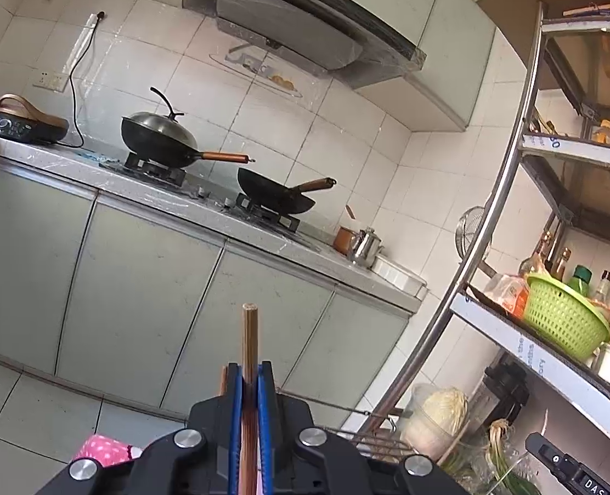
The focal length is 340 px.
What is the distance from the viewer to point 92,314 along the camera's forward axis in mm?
851

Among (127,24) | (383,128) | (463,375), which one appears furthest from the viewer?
(383,128)

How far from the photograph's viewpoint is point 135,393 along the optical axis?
3.180ft

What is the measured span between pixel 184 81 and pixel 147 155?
0.487m

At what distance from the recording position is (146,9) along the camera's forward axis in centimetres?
110.7

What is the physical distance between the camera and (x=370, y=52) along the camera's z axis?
3.855ft

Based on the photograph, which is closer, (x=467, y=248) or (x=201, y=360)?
(x=467, y=248)

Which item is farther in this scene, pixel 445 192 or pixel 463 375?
pixel 445 192

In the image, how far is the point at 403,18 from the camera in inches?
43.23

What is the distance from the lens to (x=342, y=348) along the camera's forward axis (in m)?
1.193

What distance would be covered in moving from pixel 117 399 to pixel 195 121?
116.9 centimetres

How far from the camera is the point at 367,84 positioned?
4.589 ft

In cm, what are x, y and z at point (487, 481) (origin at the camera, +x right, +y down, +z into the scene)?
(42.2, 47.3, 51.6)

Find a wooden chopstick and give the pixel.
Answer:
[247, 465]

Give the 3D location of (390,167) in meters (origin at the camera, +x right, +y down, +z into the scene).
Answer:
(0.459, -0.425, 1.711)

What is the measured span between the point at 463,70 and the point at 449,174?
1.632ft

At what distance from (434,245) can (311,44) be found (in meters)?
0.970

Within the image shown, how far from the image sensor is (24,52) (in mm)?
936
